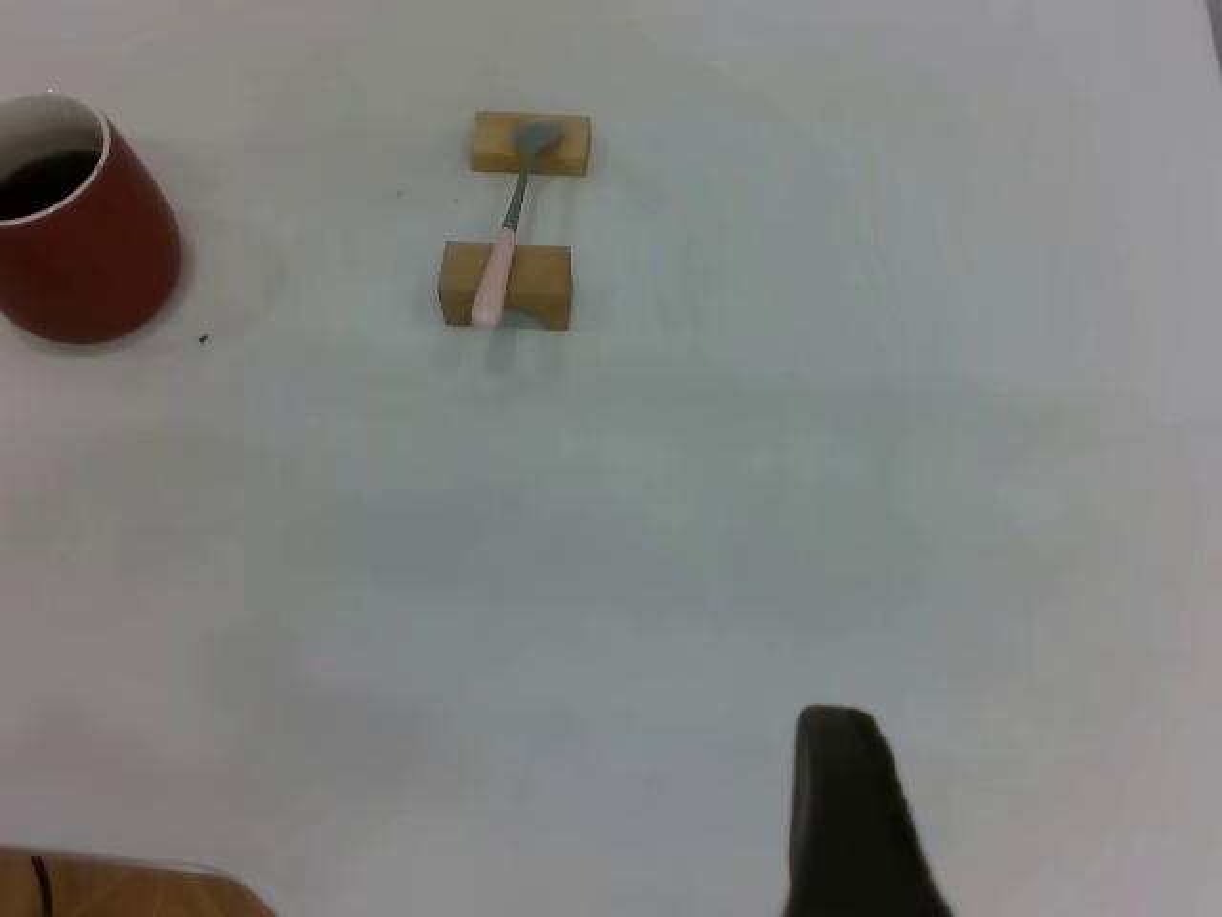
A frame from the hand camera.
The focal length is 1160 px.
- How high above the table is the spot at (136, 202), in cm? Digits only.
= 6.0
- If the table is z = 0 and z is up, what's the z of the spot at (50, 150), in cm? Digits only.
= 6.1
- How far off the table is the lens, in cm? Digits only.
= 46.4
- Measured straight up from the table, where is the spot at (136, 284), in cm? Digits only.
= 2.9
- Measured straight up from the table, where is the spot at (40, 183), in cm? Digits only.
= 5.1
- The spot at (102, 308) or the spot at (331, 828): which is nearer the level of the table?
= spot at (331, 828)
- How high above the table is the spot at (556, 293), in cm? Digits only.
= 2.9
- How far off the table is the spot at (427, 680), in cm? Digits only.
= 0.0
